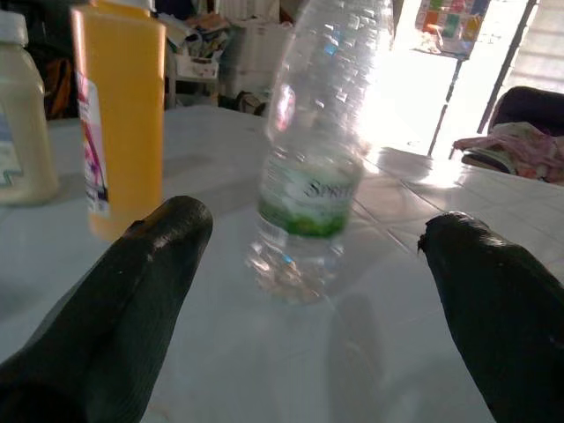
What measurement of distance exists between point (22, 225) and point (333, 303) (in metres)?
0.232

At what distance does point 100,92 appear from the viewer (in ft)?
0.697

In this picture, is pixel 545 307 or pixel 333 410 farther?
pixel 333 410

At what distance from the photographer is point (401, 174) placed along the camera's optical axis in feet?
1.768

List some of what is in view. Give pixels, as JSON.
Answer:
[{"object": "clear bottle", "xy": [321, 150]}]

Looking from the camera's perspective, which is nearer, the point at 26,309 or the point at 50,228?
the point at 26,309

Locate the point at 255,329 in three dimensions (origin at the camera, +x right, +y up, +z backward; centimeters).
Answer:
(-1.5, -7.0, -20.4)

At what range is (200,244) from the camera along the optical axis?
0.095 m

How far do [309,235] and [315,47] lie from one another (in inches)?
3.92

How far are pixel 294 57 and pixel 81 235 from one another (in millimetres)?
196

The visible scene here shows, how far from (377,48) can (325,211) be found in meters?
0.089

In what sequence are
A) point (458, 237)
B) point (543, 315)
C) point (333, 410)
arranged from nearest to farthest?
1. point (543, 315)
2. point (458, 237)
3. point (333, 410)

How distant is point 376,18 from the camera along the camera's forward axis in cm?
17.6

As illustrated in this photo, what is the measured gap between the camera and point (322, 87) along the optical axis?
17.7cm

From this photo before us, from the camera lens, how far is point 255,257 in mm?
226

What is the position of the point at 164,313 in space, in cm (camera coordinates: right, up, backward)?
(-2.4, -2.1, -7.2)

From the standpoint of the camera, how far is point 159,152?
0.258m

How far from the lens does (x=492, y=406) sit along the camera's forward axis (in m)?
0.071
